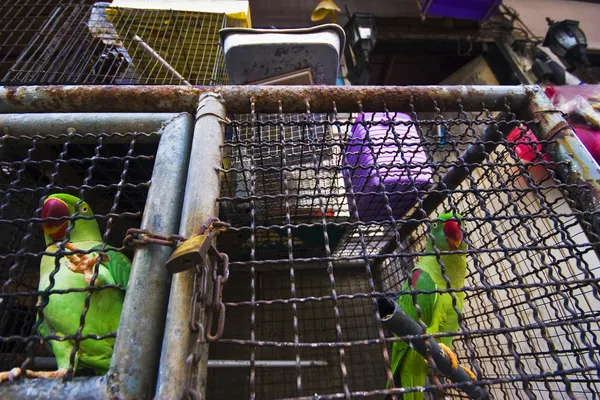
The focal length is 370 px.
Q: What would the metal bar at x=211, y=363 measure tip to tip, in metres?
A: 0.652 m.
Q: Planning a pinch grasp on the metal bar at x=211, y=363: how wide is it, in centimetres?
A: 1.3 cm
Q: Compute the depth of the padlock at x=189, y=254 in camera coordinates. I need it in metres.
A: I'd say 0.390 m.
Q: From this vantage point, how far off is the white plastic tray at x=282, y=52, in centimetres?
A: 89.1 cm, roughly.
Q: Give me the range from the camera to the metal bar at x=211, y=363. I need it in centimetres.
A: I'd estimate 84.6 cm.
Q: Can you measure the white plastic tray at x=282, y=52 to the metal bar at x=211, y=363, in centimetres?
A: It comes to 74.3 cm.
